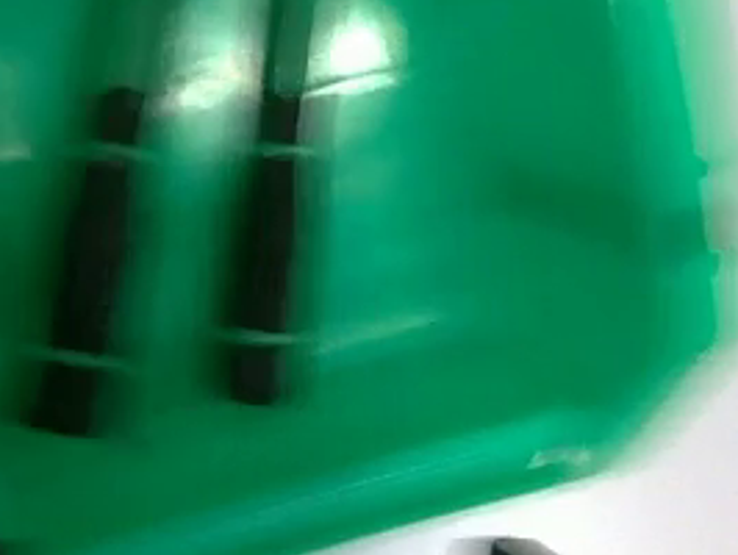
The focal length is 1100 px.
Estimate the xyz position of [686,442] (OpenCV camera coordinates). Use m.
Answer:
(0.070, 0.037, 0.247)

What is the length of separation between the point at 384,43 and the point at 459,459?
8.0 cm

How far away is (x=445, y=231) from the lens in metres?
0.223

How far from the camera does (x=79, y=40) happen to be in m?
0.200

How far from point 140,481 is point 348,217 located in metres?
0.065

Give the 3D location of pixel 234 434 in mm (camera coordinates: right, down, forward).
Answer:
(-26, 30, 204)

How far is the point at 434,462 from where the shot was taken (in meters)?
0.193

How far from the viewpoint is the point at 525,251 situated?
21.6 centimetres

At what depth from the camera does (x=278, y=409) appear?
209mm

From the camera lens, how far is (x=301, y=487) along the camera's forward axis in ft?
0.620

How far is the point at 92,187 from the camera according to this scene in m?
0.202

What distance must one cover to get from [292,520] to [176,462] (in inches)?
1.04

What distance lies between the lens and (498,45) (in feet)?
0.673

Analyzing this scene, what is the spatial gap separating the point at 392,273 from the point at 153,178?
0.051 m

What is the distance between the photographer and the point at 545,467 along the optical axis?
8.27 inches

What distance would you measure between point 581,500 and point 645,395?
6.1 cm

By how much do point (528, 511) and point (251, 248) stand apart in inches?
3.44

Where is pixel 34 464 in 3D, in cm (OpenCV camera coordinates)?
(-6.2, 3.5, 19.6)
